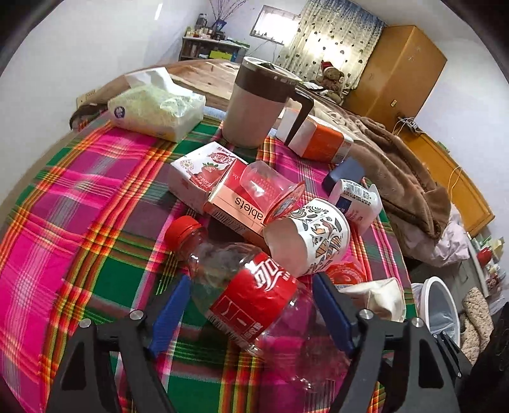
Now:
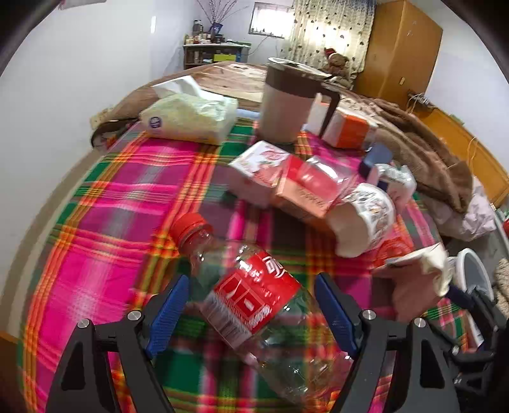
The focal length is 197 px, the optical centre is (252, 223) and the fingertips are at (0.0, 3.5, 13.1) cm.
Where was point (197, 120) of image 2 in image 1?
[157, 114]
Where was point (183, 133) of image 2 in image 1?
[143, 126]
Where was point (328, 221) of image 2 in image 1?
[264, 237]
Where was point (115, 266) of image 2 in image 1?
[52, 254]
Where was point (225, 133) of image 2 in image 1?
[185, 130]
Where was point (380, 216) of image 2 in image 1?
[327, 237]
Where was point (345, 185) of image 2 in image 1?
[291, 199]
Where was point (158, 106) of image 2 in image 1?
[125, 96]
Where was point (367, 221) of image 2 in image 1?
[308, 242]
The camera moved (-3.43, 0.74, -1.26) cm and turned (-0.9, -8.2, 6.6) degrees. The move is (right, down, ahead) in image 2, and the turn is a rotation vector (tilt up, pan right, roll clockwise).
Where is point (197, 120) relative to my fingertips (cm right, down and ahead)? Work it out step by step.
In image 1: (157, 114)
Lens distortion: too large to triangulate
Estimated depth ≈ 23.1 cm
Right of the camera ≈ -7.4 cm
Down from the camera ≈ -13.8 cm
Offset = (right, down, depth) - fingertips = (-7.4, -13.8, 23.1) - (0.0, 3.5, 13.1) = (-7.4, -17.3, 10.0) cm
Is that point where the fingertips would close? no
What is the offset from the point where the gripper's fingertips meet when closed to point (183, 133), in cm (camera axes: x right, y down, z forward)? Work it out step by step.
In image 1: (143, 126)
Lens distortion: too large to triangulate
Estimated depth ≈ 24.6 cm
Right of the camera ≈ -9.7 cm
Down from the camera ≈ -12.7 cm
Offset = (right, down, depth) - fingertips = (-9.7, -12.7, 24.6) - (0.0, 3.5, 13.1) = (-9.7, -16.2, 11.5) cm
Is that point where the fingertips would close? no
